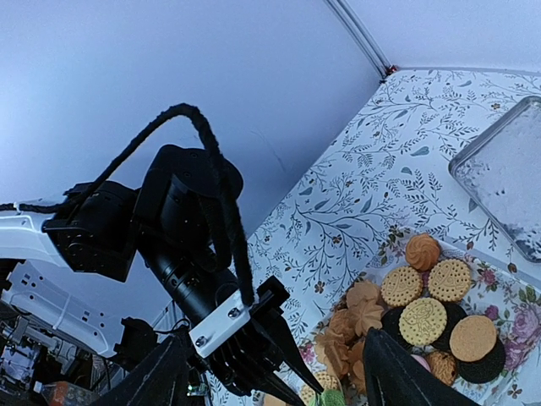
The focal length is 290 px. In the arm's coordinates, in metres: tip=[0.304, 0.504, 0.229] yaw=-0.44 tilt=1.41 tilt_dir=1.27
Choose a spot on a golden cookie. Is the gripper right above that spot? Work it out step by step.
Golden cookie: pixel (423, 319)
Where the gripper would land: (430, 399)
Offset right in the picture ~ 0.020 m (measured in the arm's xy plane; from this camera angle, the point appears left of the landing spot)
Offset up in the picture ~ 0.072 m
Picture right, in the arm's axes = (cos(yaw), sin(yaw)) = (cos(-0.44), sin(-0.44)) = (0.905, -0.426)
Picture up, in the arm's axes = (-sin(yaw), cos(yaw)) = (0.426, 0.905)
Move = offset right * picture right + offset up * picture up = 0.020 * (0.905, -0.426) + 0.072 * (0.426, 0.905) = (0.049, 0.057) m
Goal = tip + move = (0.304, 0.504) + (0.049, 0.057) = (0.353, 0.561) m
Length of the move = sqrt(0.049**2 + 0.057**2) = 0.075 m
Lined up (within 0.02 m)? 0.075 >= 0.02, so no
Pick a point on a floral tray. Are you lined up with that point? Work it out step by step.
Floral tray: pixel (500, 296)
Where the gripper would land: (430, 399)
Offset right in the picture ~ 0.097 m
Offset up in the picture ~ 0.062 m
Picture right, in the arm's axes = (cos(yaw), sin(yaw)) = (cos(-0.44), sin(-0.44)) = (0.905, -0.426)
Picture up, in the arm's axes = (-sin(yaw), cos(yaw)) = (0.426, 0.905)
Move = offset right * picture right + offset up * picture up = 0.097 * (0.905, -0.426) + 0.062 * (0.426, 0.905) = (0.114, 0.015) m
Goal = tip + move = (0.304, 0.504) + (0.114, 0.015) = (0.418, 0.519) m
Length of the move = sqrt(0.114**2 + 0.015**2) = 0.115 m
Lined up (within 0.02 m)? 0.115 >= 0.02, so no
